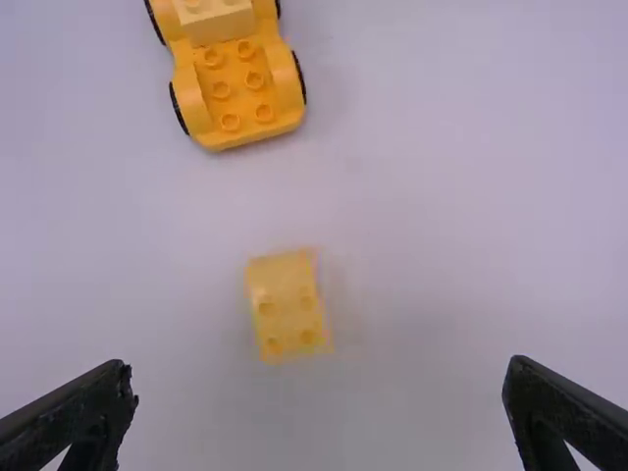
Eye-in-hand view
### Before I pick it up, is the loose yellow curved block wider than 72 millimetres? Write 1 for yes and 0 for no.
0

### Figure out the length of the loose yellow curved block.
At its longest, the loose yellow curved block measures roughly 48 millimetres.

### what is distance of the loose yellow curved block to the camera
Seen from the camera, the loose yellow curved block lies at a depth of 170 millimetres.

